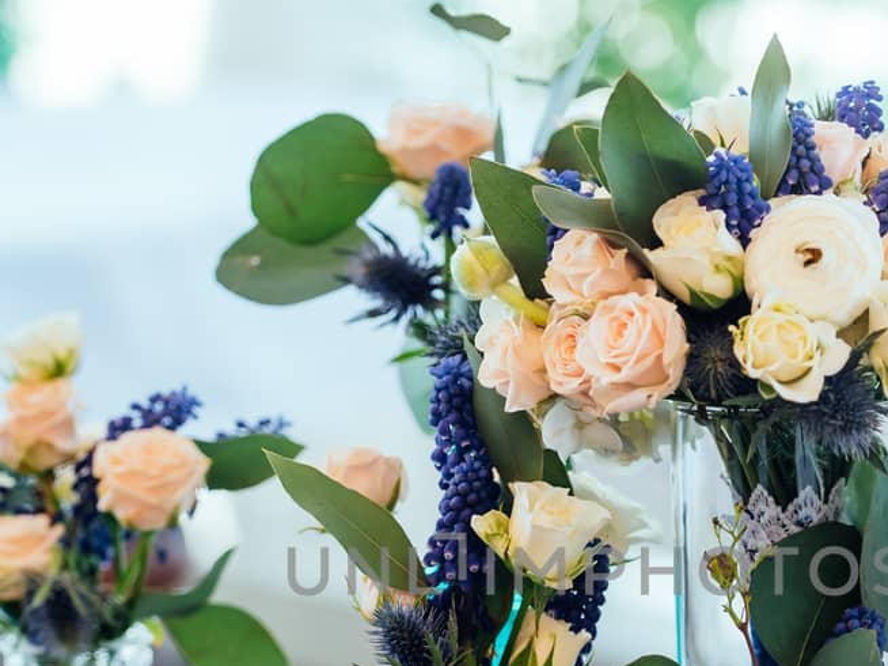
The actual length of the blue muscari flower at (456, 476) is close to 9 cm.
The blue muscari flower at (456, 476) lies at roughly 132 cm from the camera.
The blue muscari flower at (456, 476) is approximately 2 cm in width.
